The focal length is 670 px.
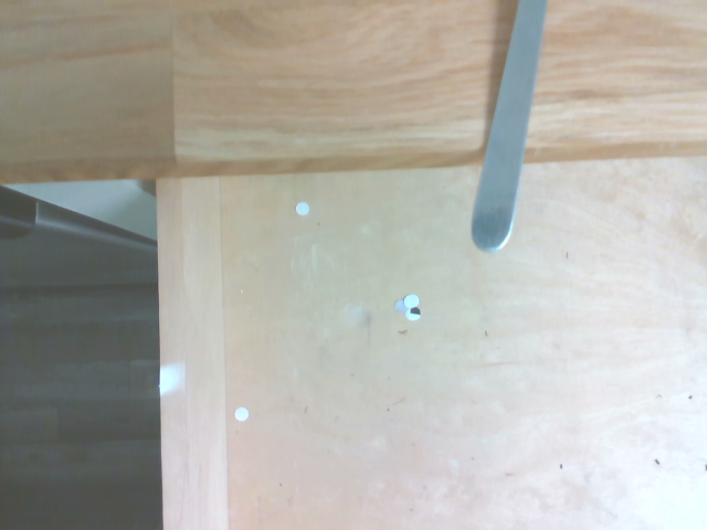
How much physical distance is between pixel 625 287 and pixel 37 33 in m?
0.329

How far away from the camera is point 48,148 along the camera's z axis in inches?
8.41

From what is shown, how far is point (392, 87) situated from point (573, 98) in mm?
57

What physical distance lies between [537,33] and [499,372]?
233 millimetres

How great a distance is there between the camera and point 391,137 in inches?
8.37

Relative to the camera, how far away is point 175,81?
213 millimetres

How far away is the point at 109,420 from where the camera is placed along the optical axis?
1272 millimetres

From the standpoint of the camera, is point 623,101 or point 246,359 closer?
point 623,101

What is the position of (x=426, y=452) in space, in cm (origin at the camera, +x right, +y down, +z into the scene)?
(4.2, 11.3, 39.4)

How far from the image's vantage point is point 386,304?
0.397m

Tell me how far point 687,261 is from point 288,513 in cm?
27.6

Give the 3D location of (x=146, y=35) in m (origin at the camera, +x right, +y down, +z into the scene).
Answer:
(-0.066, -0.071, 0.214)

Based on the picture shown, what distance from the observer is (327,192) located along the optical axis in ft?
1.307

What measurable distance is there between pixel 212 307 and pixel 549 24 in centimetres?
24.9

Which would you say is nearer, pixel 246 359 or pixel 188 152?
pixel 188 152

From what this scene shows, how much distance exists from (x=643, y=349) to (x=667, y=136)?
0.711 ft

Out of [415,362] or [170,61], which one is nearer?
[170,61]

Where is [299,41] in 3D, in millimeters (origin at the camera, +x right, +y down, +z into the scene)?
(-17, -69, 213)

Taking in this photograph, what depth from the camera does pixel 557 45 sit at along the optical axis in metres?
0.211

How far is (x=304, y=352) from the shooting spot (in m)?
0.396

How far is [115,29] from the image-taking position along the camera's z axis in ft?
0.703
